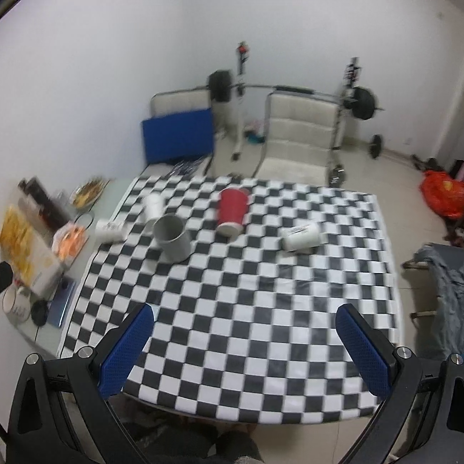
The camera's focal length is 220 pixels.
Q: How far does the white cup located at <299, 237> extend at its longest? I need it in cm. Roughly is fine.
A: 10 centimeters.
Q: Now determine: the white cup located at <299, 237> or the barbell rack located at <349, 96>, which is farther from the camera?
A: The barbell rack is further away.
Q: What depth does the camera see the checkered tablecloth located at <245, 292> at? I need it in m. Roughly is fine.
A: About 0.51 meters from the camera.
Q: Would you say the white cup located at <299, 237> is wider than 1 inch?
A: yep
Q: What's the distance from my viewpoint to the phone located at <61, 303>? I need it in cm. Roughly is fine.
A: 47 centimeters.
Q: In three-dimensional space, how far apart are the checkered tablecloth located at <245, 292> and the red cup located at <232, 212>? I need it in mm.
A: I'd say 205 millimeters.
